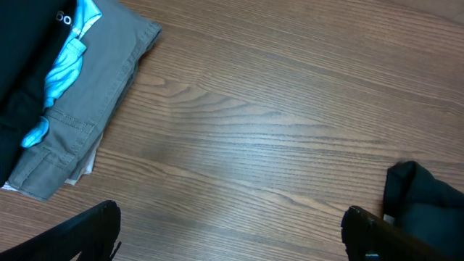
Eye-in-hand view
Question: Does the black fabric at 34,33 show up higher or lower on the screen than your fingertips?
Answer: higher

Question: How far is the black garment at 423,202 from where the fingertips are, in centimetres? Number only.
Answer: 39.4

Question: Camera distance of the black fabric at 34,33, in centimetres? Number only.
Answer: 23.5

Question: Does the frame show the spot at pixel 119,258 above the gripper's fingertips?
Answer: no

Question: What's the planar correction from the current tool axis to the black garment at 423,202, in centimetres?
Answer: right 28.9, down 18.0

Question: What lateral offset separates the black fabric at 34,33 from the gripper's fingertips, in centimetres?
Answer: left 20.0

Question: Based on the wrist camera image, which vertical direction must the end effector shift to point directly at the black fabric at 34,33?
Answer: up

